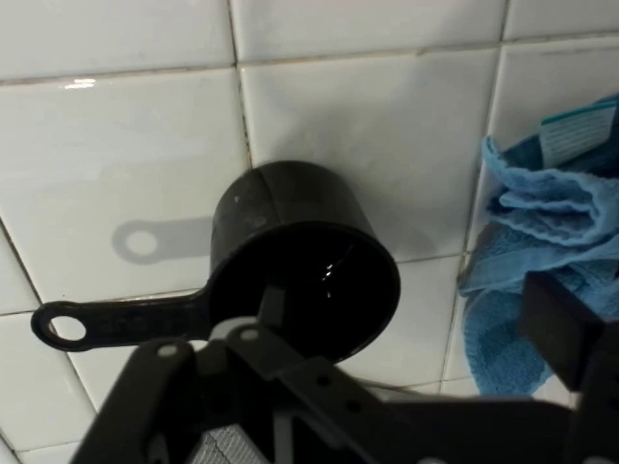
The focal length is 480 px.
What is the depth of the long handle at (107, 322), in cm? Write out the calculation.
True size ≈ 6.5 cm
Opposite edges: (33, 328), (208, 316)
Size in the image = √((208 - 33)² + (328 - 316)²) = 175 px
Distance = focal length · true size / size in the image = 480 · 6.5 / 175 = 17.8 cm
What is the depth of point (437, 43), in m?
0.195
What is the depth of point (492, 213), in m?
0.234
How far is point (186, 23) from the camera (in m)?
0.176
